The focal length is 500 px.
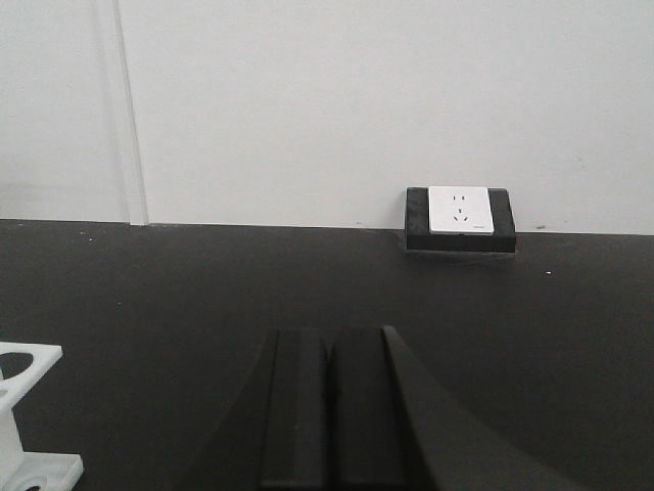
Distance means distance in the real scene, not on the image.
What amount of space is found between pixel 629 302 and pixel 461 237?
0.215 meters

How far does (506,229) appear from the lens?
702mm

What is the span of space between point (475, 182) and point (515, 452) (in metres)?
0.714

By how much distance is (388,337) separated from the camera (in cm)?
11.0

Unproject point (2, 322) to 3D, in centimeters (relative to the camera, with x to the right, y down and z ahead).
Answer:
(-32.4, 9.3, 50.8)

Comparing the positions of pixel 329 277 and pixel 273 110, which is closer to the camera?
pixel 329 277

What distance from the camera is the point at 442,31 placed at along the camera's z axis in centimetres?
69.5

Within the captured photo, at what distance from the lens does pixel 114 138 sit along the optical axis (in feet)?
2.562

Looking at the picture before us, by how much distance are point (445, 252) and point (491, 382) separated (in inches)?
10.65

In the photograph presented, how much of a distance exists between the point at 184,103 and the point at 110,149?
142mm

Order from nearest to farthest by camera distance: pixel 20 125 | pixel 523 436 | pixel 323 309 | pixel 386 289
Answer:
pixel 523 436 → pixel 323 309 → pixel 386 289 → pixel 20 125

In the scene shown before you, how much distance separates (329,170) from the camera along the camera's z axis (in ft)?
2.535

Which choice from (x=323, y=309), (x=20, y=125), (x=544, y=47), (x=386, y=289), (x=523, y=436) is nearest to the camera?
(x=523, y=436)

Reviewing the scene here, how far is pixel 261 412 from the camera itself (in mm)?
84

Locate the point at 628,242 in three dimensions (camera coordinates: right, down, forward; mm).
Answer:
(411, 18, 695)

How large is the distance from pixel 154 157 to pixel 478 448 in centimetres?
78.6

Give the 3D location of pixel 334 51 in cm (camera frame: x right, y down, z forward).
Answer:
(1.1, -25.1, 71.5)

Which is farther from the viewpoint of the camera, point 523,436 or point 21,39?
point 21,39

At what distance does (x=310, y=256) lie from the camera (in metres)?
0.660

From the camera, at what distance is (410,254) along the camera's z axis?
2.177 feet

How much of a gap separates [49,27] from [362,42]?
1.478 ft

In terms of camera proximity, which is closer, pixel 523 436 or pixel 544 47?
pixel 523 436

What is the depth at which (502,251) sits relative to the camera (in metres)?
0.675
